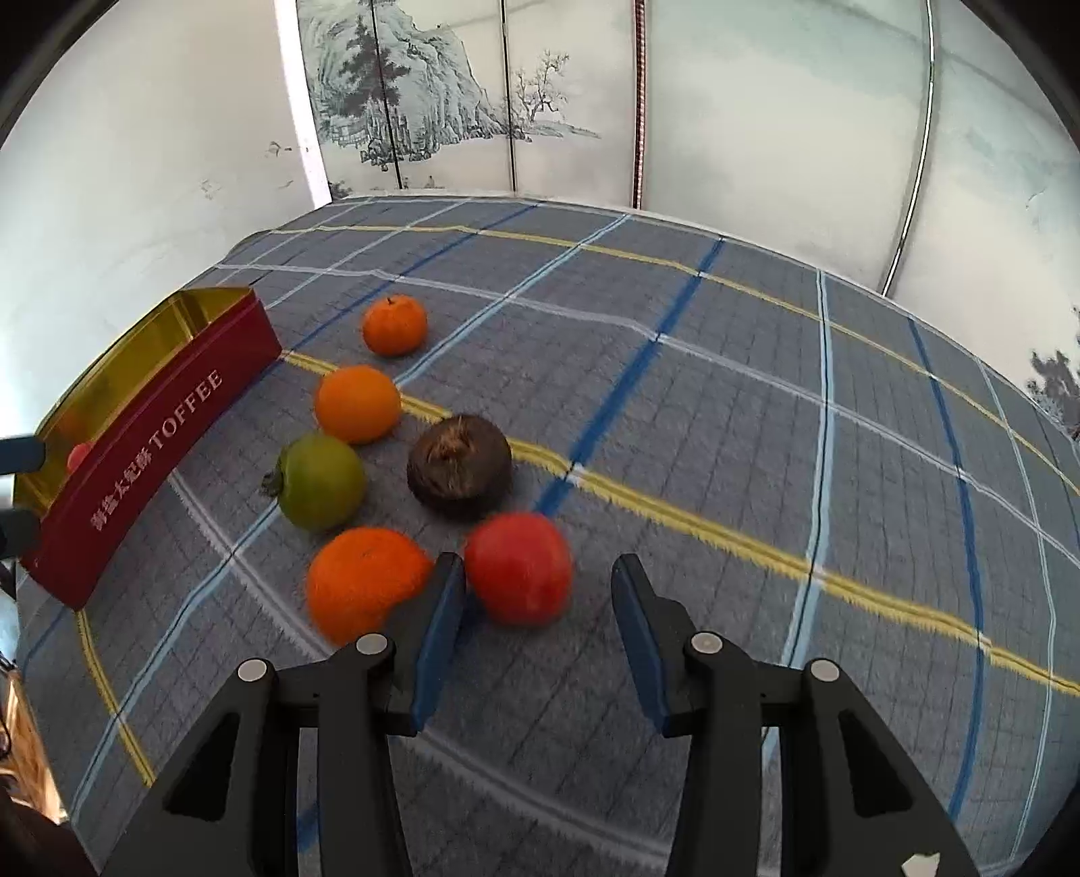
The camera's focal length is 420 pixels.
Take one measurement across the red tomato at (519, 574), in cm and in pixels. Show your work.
True size ≈ 3.3 cm
Endpoints: (516, 512), (522, 626)
Size in pixels = √((522 - 516)² + (626 - 512)²) = 114 px
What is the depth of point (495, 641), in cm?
11.9
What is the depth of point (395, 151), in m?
1.07
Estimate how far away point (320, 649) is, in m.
0.12
